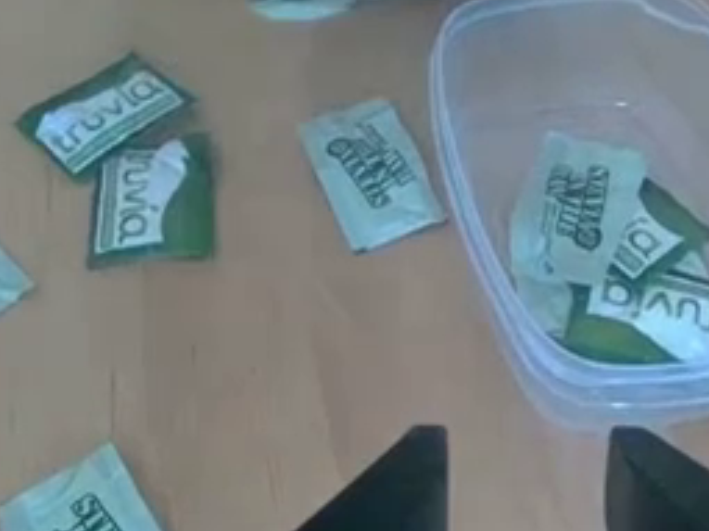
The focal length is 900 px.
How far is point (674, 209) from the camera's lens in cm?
27.6

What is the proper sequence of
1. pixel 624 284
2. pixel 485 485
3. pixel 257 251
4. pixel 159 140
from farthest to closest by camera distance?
pixel 159 140, pixel 257 251, pixel 624 284, pixel 485 485

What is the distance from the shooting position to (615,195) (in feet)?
0.907

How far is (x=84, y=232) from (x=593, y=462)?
174 millimetres

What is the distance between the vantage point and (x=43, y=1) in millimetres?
372

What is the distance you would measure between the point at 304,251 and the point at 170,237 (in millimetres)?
43

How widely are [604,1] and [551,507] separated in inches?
6.29

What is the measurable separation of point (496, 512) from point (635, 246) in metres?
0.092

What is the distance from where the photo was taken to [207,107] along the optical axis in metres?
0.331

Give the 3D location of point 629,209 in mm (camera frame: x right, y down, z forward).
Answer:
(86, -17, 274)

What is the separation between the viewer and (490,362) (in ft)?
0.849

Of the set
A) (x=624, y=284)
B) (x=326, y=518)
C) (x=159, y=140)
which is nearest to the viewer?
(x=326, y=518)

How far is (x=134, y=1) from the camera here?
36.9 centimetres

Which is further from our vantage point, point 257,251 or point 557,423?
point 257,251

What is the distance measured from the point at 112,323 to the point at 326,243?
2.72 inches

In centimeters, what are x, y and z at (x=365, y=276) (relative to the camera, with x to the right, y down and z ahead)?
(0.4, 0.4, 28.1)

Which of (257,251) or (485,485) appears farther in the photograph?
(257,251)

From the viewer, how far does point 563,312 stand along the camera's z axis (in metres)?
0.257

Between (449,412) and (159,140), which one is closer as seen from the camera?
(449,412)

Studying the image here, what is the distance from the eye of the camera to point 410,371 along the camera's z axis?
259 millimetres

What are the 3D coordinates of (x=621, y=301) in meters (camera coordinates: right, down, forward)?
(0.078, 0.011, 0.255)

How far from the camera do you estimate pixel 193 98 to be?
1.093ft
